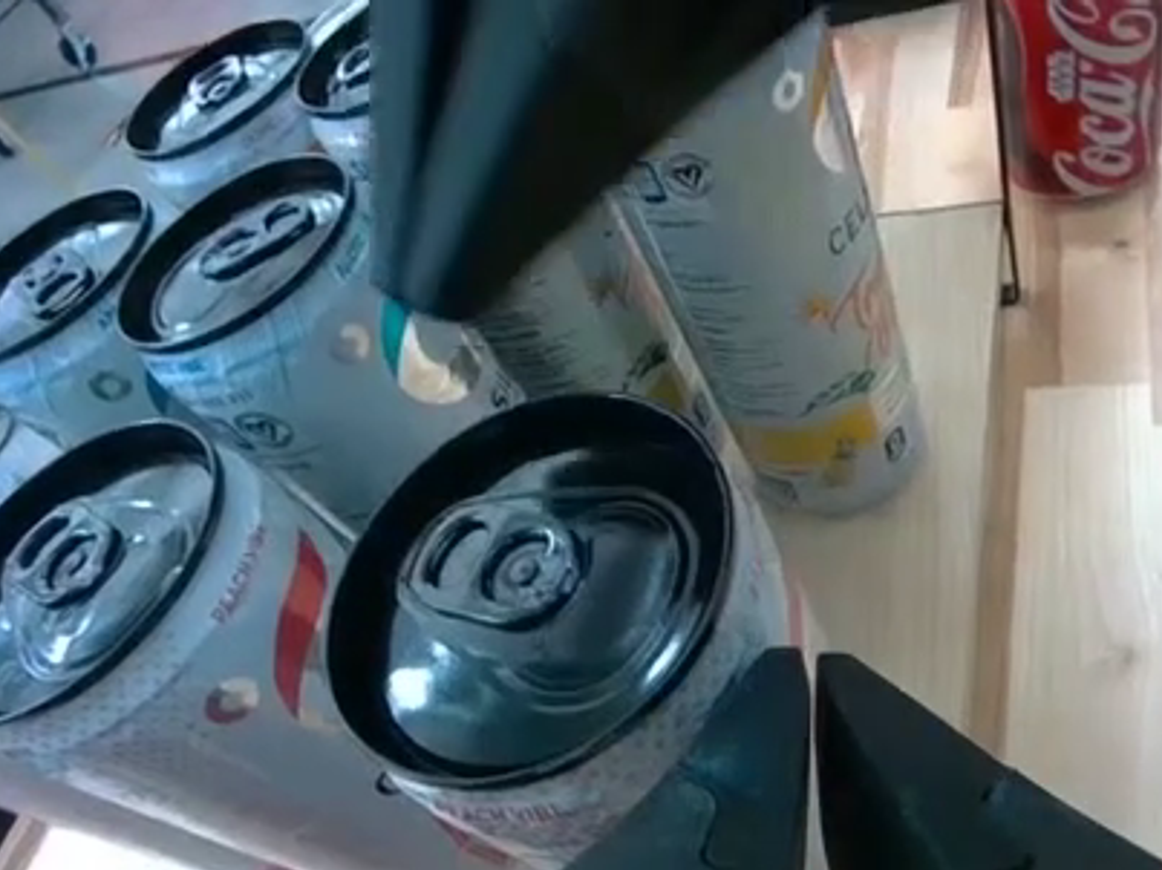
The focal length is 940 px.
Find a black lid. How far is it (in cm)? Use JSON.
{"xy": [531, 592], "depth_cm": 11.3}
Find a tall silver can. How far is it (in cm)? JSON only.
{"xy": [116, 649], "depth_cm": 12.8}
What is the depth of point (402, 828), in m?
0.176
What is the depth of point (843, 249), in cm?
21.5
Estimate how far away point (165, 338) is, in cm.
17.6
